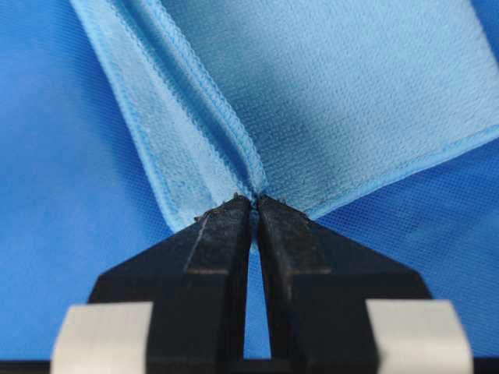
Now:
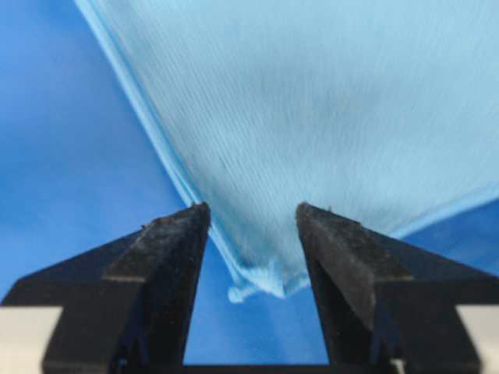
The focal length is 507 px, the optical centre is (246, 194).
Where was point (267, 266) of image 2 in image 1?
moved
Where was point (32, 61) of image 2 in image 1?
out of view
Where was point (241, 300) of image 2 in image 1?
hidden
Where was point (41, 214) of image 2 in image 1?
out of view
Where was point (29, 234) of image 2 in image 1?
out of view
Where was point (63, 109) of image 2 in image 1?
out of view
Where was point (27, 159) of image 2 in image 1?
out of view
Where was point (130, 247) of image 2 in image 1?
on the gripper
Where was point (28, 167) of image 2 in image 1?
out of view
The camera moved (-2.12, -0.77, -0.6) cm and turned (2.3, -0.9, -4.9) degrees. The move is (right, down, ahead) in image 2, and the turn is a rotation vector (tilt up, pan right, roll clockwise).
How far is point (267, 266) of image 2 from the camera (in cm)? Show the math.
In image 1: it moved, so can't triangulate
Depth ≈ 20.4 cm
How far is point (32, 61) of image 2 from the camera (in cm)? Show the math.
In image 1: out of view, so can't triangulate
Depth ≈ 22.1 cm
